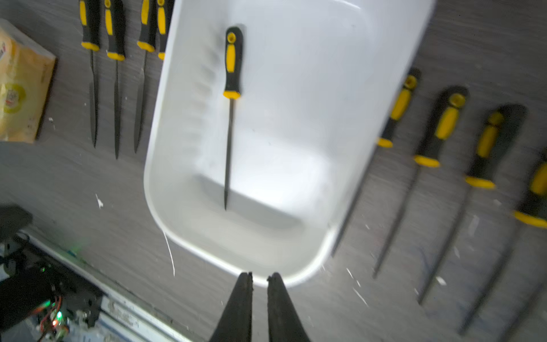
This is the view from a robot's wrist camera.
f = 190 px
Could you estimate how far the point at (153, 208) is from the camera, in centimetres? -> ~16.9 cm
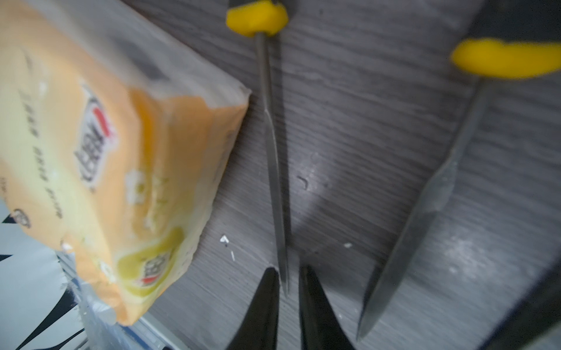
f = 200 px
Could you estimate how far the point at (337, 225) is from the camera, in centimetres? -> ~7.4 cm
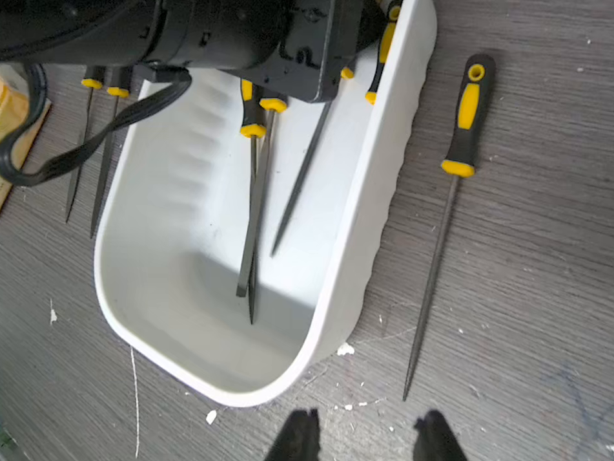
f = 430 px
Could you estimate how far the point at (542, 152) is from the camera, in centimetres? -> ~20.2 cm
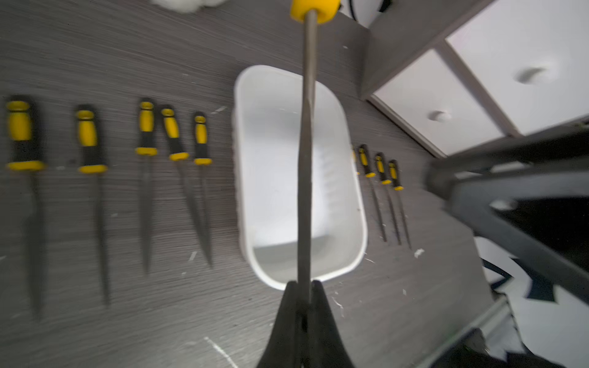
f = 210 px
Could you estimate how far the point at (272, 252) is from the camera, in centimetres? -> ~25.9 cm
